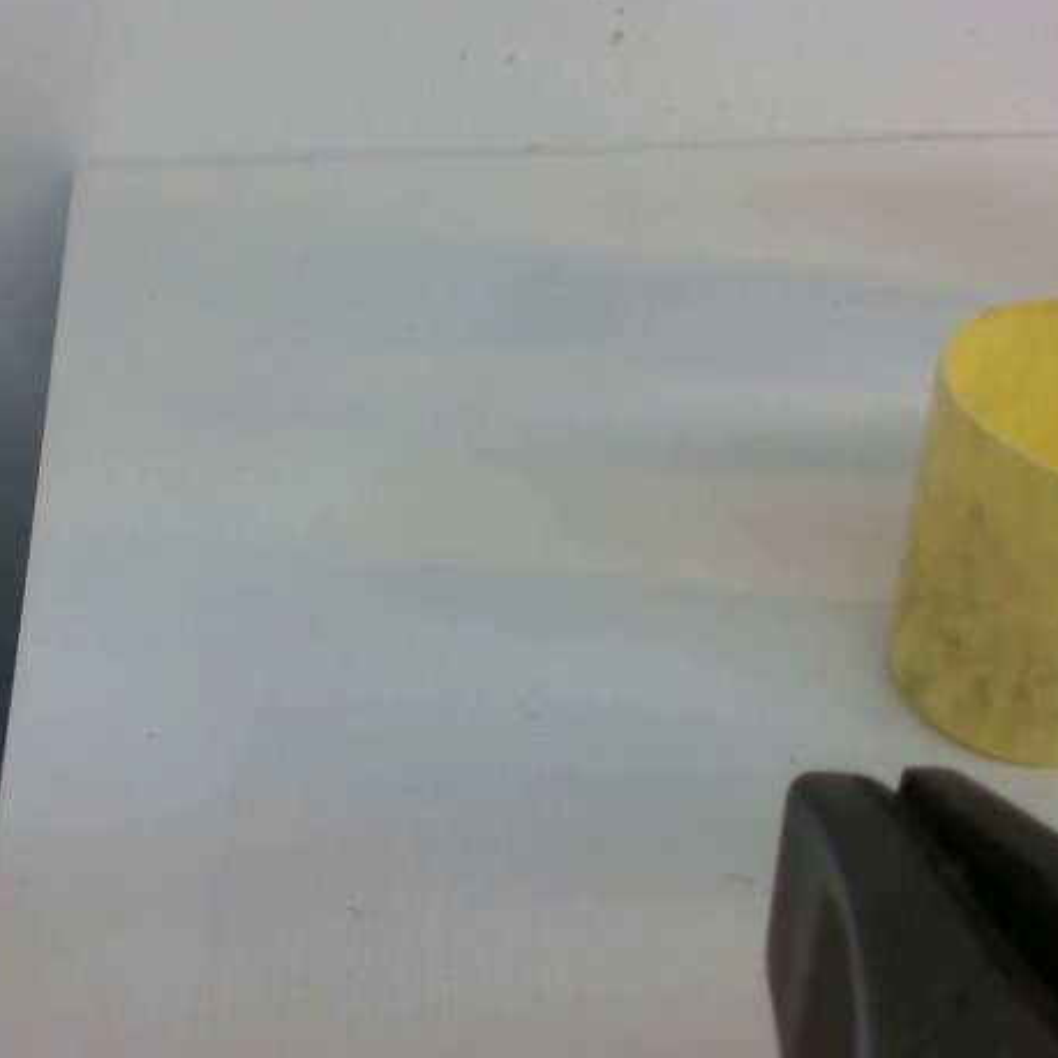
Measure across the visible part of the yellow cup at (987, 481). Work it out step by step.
Real size ≈ 10.2 cm
Endpoints: (987, 310), (987, 754)
Apparent size = 754 - 310 = 444 px
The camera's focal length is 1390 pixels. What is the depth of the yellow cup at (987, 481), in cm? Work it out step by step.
Depth = focal length * real size / apparent size = 1390 * 10.2 / 444 = 31.9 cm
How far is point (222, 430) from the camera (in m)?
0.44
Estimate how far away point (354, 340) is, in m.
0.48
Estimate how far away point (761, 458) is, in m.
0.43
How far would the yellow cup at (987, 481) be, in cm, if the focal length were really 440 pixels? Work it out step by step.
Depth = focal length * real size / apparent size = 440 * 10.2 / 444 = 10.1 cm
